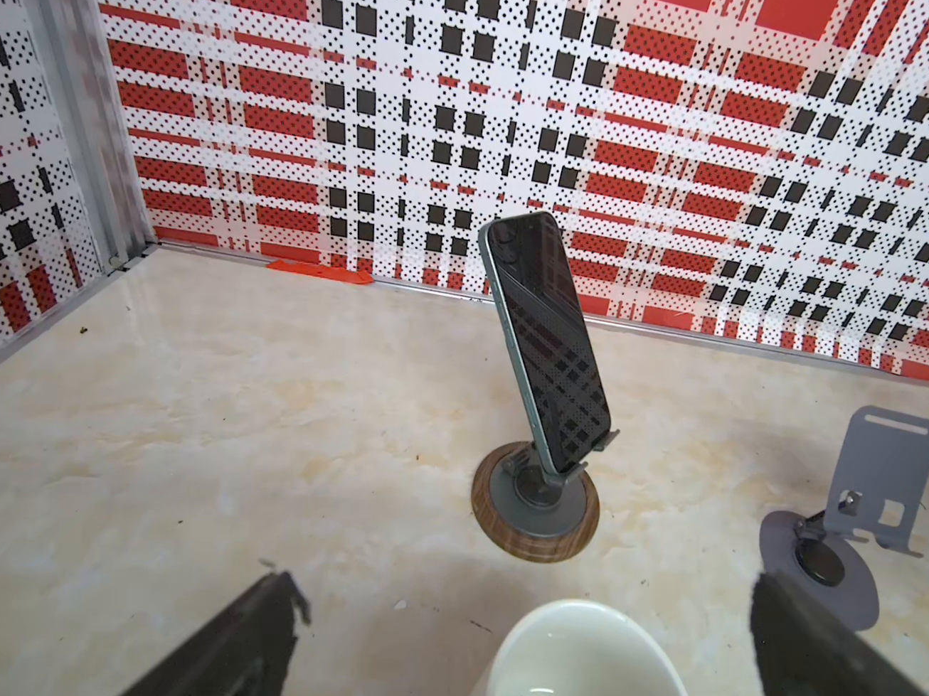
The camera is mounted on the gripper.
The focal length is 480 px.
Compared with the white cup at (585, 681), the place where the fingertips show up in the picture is higher.
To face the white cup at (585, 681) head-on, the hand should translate 0.030 metres right and 0.146 metres down.
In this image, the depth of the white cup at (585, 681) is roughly 0.219 metres.
